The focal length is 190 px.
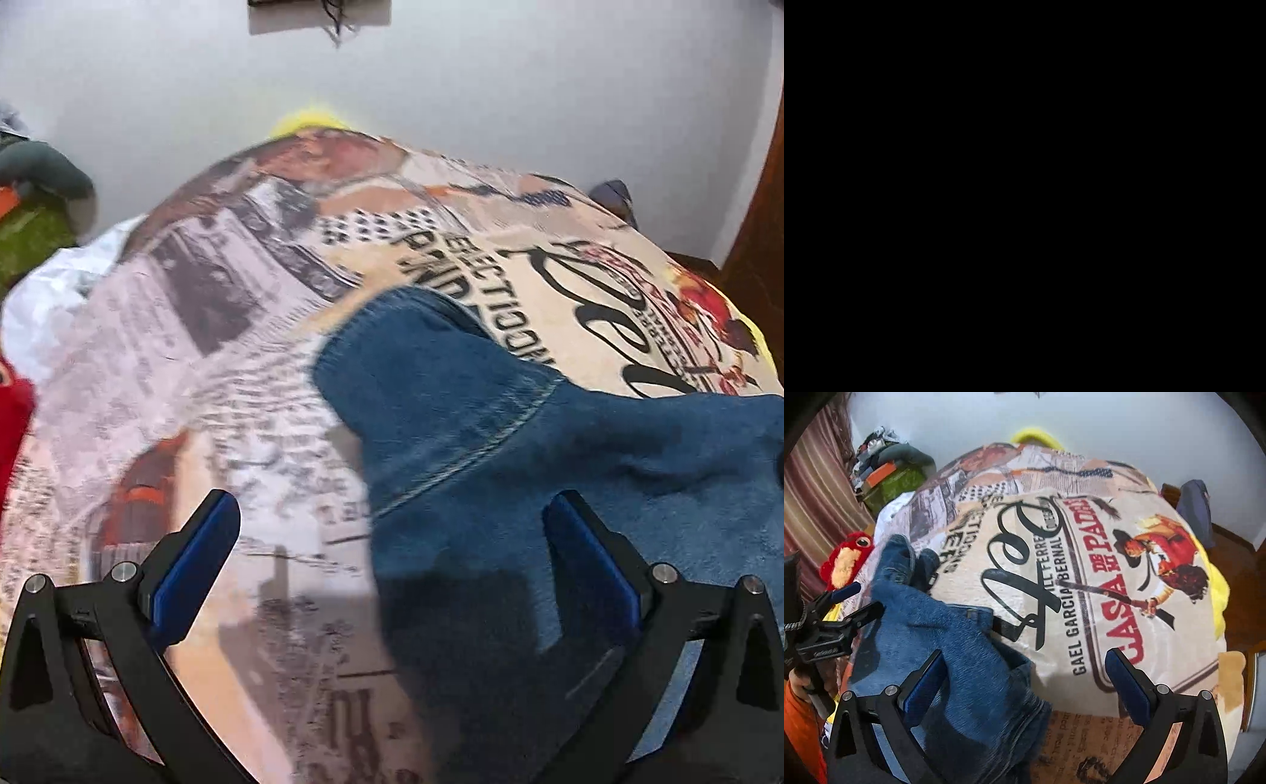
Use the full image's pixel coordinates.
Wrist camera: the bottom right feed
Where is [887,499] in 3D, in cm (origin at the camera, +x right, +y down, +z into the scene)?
(-109.3, -74.9, 99.6)

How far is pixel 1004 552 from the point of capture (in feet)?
0.68

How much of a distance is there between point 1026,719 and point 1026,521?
0.703 ft

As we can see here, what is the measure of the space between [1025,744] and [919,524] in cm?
49.3

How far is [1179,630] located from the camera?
0.15 meters

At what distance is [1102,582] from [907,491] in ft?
5.45

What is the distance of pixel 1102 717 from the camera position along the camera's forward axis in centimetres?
13.8

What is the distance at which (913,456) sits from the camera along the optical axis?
95.0 cm

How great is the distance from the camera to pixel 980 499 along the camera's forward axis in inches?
13.42

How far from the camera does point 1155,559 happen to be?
0.20 m

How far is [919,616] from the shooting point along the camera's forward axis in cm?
13.6

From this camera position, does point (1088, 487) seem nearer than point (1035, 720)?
No

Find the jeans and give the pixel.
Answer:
[953,633]

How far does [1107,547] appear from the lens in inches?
8.28

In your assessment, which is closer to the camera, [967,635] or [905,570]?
[967,635]

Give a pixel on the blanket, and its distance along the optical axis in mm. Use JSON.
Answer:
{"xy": [1085, 573], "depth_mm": 192}

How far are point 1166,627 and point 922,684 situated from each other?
0.727 ft

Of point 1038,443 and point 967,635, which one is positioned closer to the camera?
point 967,635

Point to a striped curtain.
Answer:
[814, 498]

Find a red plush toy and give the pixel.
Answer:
(847,561)

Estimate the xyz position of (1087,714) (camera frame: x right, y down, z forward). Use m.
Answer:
(0.056, 0.112, 0.143)
